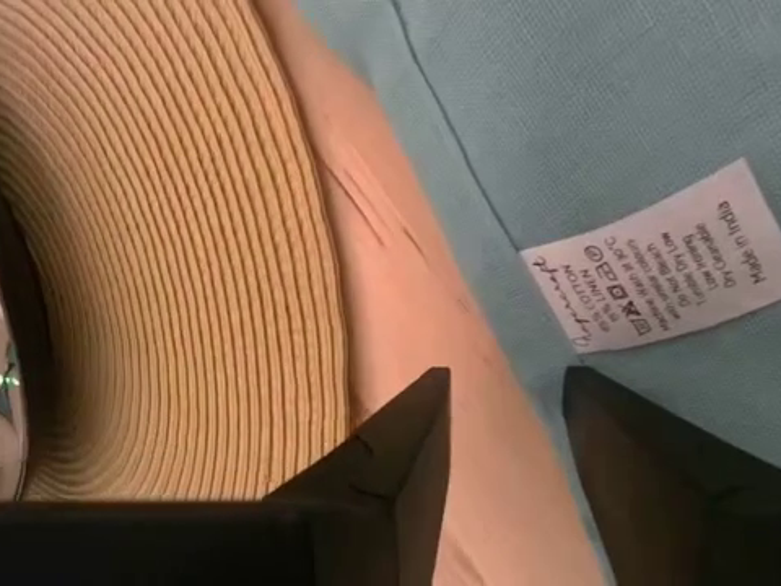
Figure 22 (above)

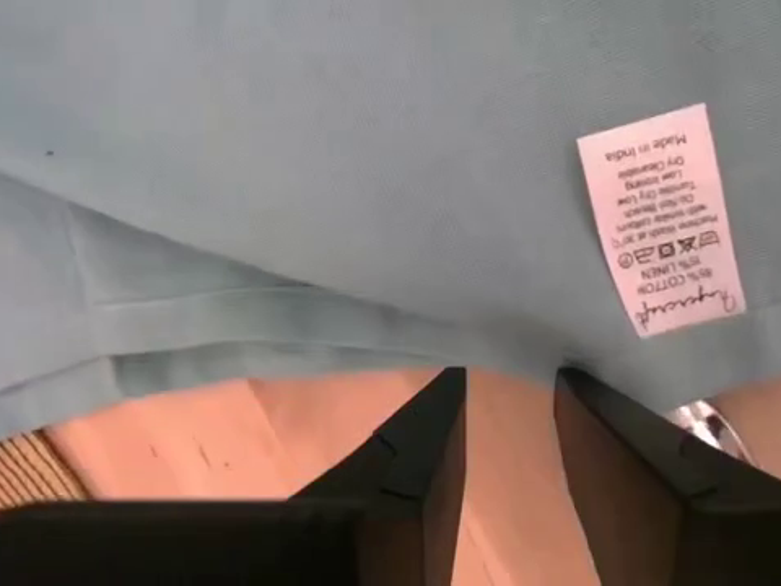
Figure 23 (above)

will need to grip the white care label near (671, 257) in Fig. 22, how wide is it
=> Approx. 0.9 inches.
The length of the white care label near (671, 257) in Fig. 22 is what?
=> Approx. 1.5 inches.
